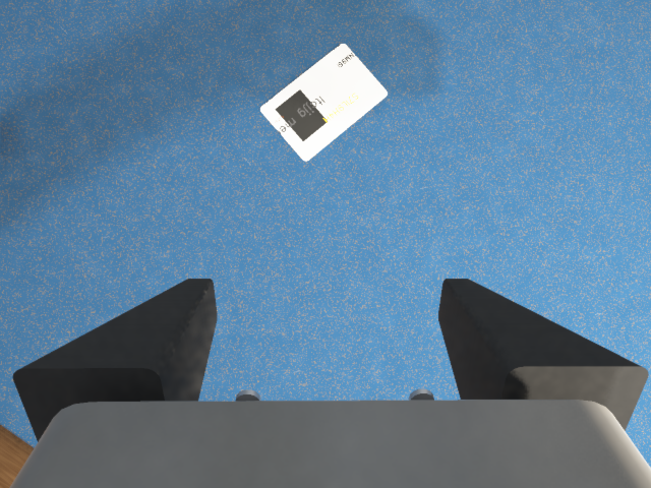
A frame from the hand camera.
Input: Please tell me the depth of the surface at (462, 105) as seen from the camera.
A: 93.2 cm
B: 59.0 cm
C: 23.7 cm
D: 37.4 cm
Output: D
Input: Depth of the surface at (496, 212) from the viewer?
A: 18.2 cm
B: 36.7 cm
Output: B
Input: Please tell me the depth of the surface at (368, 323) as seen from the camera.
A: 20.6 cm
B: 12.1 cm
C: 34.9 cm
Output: C
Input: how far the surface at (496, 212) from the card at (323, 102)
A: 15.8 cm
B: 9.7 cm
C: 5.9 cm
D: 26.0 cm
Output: A
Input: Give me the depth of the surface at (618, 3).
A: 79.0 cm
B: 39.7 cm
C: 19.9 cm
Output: B
